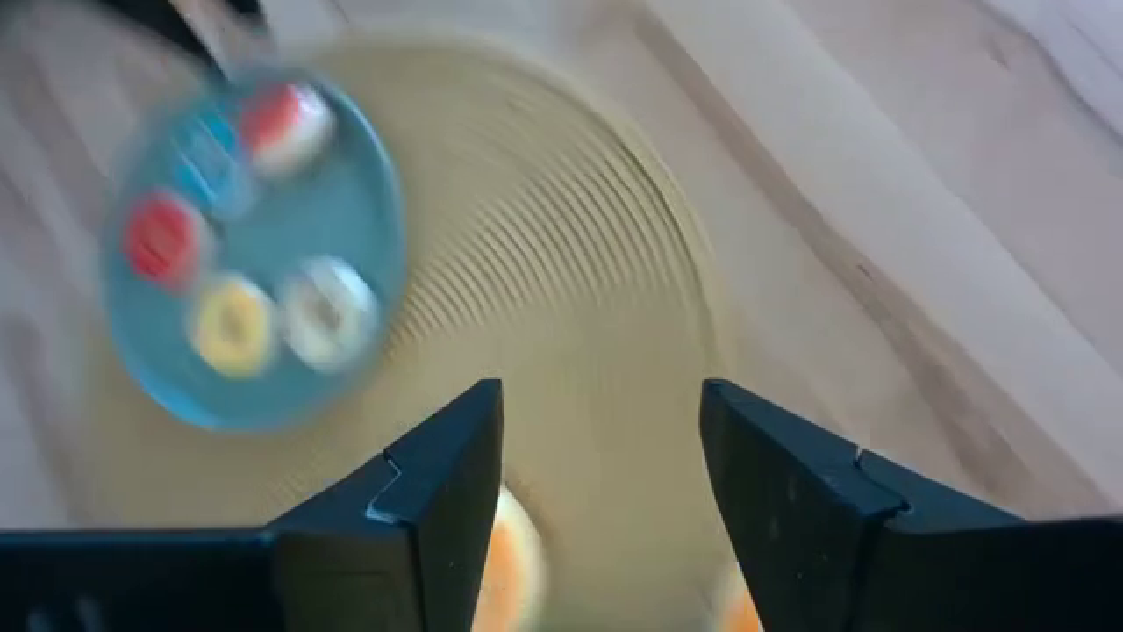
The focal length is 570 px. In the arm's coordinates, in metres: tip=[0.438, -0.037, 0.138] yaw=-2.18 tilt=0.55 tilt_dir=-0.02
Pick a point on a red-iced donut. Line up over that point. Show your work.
Red-iced donut: pixel (286, 123)
Spot straight below the gripper: (692, 386)
Gap right in the image ≈ -0.192 m
Gap up in the image ≈ 0.129 m
Image right, in the arm's axes = (cos(yaw), sin(yaw)) = (cos(-2.18), sin(-2.18)) = (-0.572, -0.820)
Image up, in the arm's axes = (-sin(yaw), cos(yaw)) = (0.820, -0.572)
Move = gap right · image right + gap up · image up = -0.192 · (-0.572, -0.820) + 0.129 · (0.820, -0.572) = (0.216, 0.084) m
New position = tip + move = (0.438, -0.037) + (0.216, 0.084) = (0.654, 0.047) m
Length of the move = √(0.216² + 0.084²) = 0.232 m
Lined up to begin with (within 0.02 m)? 0.232 ≥ 0.02, so no
